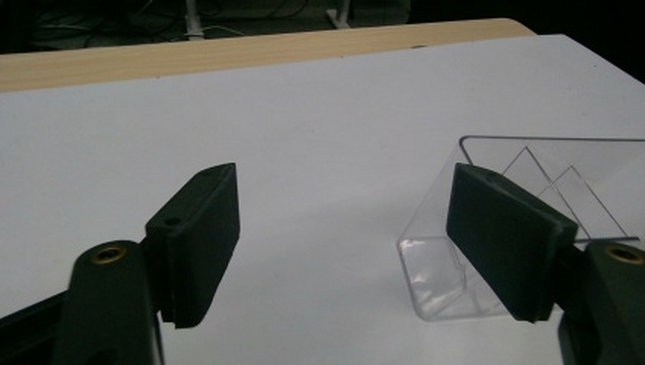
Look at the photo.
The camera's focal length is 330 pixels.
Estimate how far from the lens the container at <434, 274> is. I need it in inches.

9 in

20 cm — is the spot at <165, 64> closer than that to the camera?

no

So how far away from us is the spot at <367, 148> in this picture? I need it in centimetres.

30 cm

